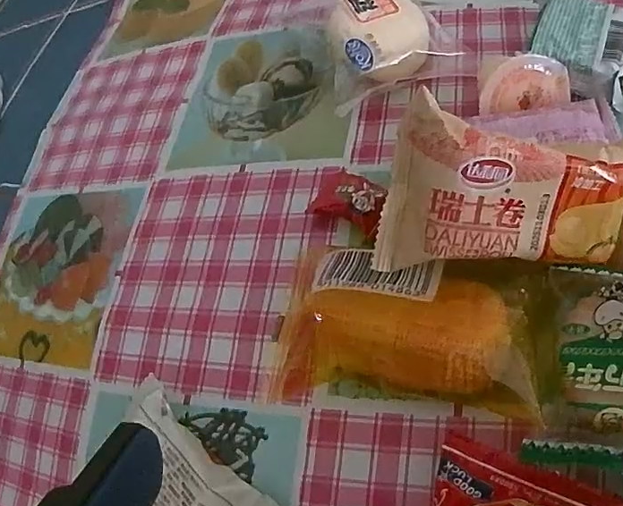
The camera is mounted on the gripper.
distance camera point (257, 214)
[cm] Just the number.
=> 28.5
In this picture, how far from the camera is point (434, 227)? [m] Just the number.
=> 0.182
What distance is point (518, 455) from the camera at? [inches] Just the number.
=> 7.0
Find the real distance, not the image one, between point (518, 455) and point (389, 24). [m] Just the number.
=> 0.218
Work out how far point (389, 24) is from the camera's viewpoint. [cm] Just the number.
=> 27.1
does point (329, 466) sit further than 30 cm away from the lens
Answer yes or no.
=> No
